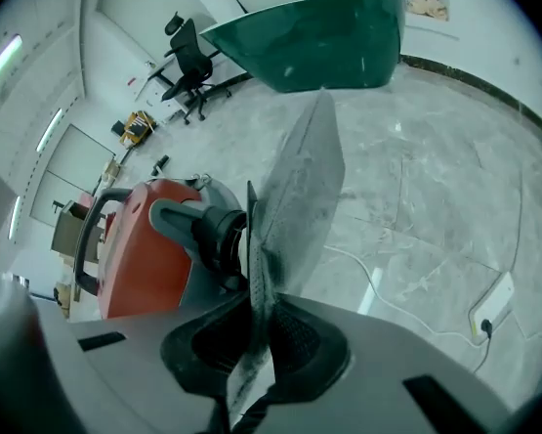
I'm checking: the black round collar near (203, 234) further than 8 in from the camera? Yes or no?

no

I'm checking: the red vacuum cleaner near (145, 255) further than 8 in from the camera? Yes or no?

no

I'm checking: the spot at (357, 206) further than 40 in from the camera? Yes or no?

no

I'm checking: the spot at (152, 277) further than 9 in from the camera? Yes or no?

no

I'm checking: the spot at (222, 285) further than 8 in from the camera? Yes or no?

no

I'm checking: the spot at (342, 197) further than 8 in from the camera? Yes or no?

yes

